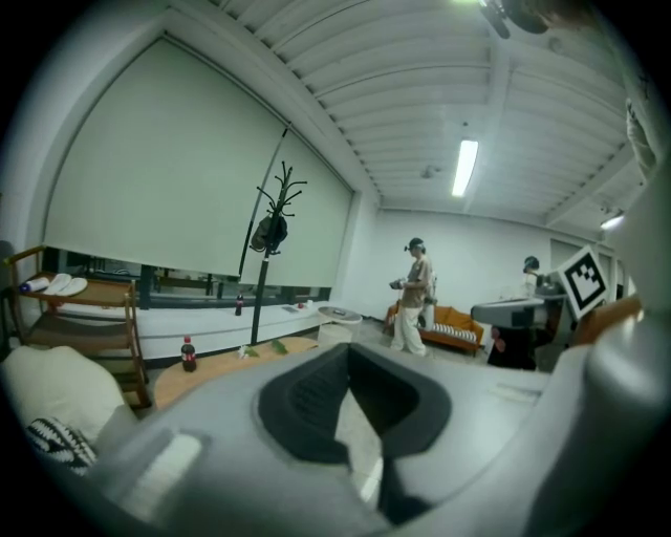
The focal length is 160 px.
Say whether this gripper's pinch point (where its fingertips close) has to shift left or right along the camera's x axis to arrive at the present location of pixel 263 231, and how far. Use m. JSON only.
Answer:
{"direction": "left", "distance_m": 0.614}

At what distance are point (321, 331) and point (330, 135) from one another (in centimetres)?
256.2

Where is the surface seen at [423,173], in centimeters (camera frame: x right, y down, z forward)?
(110.3, -123.5, 188.2)

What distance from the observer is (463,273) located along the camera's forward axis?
270.8 centimetres

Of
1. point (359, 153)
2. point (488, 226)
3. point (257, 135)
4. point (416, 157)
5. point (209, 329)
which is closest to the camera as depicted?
point (209, 329)

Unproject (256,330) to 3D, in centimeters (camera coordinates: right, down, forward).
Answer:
(-67.3, 53.0, 108.5)

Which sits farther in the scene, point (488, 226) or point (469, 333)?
point (488, 226)

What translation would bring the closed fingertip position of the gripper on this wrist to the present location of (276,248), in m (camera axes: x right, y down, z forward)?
(-0.521, -0.168, 1.049)

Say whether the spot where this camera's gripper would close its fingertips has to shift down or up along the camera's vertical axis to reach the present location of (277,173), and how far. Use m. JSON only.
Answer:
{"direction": "up", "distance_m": 1.049}

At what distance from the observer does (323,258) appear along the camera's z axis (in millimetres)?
2533

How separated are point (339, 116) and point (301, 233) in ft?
5.30

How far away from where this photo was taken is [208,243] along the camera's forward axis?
1108 millimetres

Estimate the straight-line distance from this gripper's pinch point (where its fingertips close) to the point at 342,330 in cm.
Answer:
216.1

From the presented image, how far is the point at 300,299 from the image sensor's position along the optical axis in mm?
2447

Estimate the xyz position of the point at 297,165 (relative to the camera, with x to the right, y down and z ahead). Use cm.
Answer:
(-57.1, -122.0, 175.1)

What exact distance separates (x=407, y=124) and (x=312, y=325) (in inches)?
117.31

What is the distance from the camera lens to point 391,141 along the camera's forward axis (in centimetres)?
182.5

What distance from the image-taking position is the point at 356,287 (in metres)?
3.34

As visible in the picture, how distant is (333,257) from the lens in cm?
278.8

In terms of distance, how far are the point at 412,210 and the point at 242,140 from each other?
3.38 metres

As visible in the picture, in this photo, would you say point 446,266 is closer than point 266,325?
No

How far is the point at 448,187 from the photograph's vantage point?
7.902 ft

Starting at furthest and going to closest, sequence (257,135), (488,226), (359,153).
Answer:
(488,226) → (359,153) → (257,135)

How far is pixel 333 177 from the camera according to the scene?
94.83 inches

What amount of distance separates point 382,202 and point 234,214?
10.417ft

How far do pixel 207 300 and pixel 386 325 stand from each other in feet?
8.95
